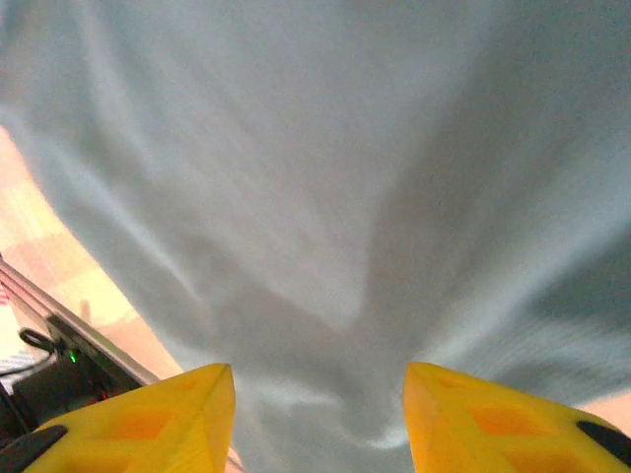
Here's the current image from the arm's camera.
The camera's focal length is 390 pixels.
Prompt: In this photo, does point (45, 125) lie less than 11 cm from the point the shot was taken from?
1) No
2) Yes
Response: 1) No

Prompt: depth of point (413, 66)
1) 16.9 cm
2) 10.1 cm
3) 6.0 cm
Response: 2) 10.1 cm

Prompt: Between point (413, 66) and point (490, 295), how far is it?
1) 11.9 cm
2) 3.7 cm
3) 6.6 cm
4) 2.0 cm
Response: 3) 6.6 cm

